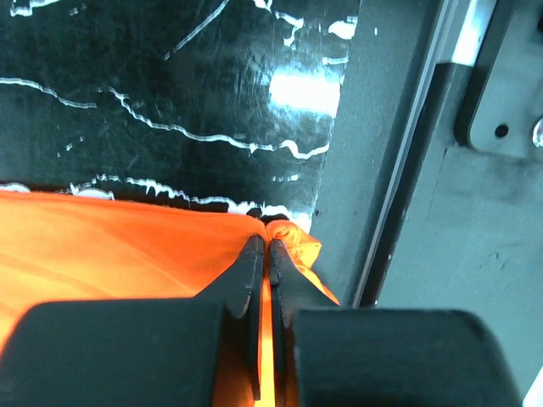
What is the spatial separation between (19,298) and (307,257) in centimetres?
13.0

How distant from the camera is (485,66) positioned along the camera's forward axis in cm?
13.1

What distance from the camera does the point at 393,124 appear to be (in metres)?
0.156

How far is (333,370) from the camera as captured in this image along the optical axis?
30 mm

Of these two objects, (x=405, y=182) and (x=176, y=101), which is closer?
(x=176, y=101)

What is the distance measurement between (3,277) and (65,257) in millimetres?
28

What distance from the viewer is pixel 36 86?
0.399 ft

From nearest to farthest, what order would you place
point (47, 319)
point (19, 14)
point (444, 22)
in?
point (47, 319), point (19, 14), point (444, 22)

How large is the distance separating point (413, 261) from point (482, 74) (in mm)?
89

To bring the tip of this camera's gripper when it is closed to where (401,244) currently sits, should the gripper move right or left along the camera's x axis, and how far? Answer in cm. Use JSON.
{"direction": "right", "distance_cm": 6.6}

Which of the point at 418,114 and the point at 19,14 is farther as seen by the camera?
the point at 418,114

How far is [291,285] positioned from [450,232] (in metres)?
0.108

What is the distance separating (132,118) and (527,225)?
0.191m

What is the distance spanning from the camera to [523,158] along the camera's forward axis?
0.144 meters

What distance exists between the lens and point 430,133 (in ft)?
0.477

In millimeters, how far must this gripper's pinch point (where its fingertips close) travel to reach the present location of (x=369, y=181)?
61

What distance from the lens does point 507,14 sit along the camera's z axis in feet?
0.406

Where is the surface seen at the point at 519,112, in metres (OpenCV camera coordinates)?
(0.102, -0.039, 0.135)

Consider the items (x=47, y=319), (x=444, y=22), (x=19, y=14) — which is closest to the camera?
(x=47, y=319)

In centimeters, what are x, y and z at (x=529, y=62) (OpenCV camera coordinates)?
(10.1, -5.7, 12.9)

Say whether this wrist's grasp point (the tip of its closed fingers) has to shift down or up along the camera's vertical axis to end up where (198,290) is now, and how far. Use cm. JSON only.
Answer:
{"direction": "down", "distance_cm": 1.8}

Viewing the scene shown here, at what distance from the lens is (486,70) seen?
130mm

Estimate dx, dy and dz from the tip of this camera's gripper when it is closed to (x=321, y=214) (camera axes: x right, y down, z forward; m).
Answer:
(0.026, -0.016, 0.019)

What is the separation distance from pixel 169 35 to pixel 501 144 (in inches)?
5.60

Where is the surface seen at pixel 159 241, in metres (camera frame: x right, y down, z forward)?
(-0.048, 0.015, 0.141)

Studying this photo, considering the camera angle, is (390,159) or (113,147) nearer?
(113,147)

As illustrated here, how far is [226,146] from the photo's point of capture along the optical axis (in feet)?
0.450
